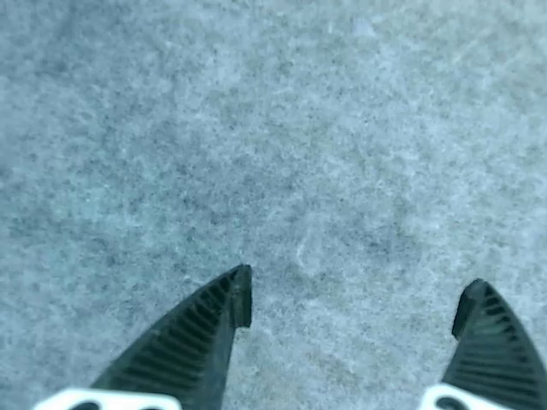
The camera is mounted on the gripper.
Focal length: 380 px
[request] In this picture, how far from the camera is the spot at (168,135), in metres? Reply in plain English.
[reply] The spot at (168,135) has a depth from the camera of 0.132 metres.
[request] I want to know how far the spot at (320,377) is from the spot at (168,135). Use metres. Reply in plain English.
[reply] A straight line from the spot at (320,377) to the spot at (168,135) would be 0.098 metres long.
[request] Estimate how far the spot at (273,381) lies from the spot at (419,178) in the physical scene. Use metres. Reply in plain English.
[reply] Going straight from the spot at (419,178) to the spot at (273,381) covers 0.086 metres.
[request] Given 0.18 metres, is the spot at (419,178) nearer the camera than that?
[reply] Yes
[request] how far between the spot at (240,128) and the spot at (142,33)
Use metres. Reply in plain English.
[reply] The segment joining the spot at (240,128) and the spot at (142,33) has a length of 0.047 metres.
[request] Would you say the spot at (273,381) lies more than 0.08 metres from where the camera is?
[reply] Yes
